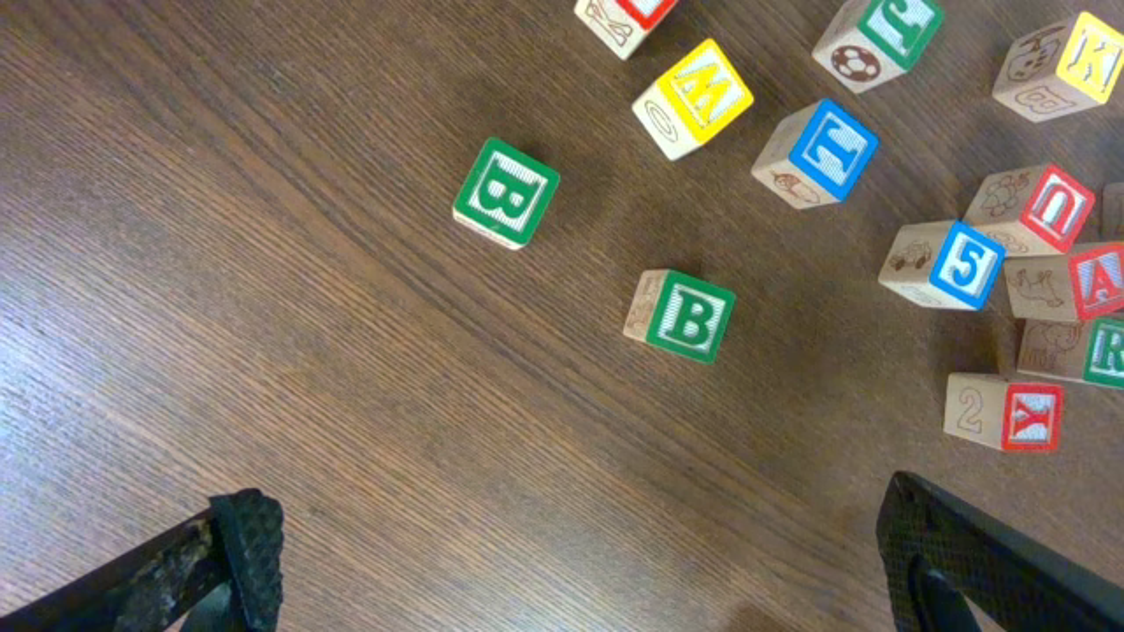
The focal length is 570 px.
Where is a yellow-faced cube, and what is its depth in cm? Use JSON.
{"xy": [696, 97], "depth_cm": 21.6}
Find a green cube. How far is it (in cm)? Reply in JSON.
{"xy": [504, 195], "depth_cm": 20.6}
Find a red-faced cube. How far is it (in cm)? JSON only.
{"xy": [1031, 204], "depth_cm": 24.4}
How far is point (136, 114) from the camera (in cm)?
21.1
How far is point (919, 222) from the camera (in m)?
0.270
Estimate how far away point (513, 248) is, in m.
0.221
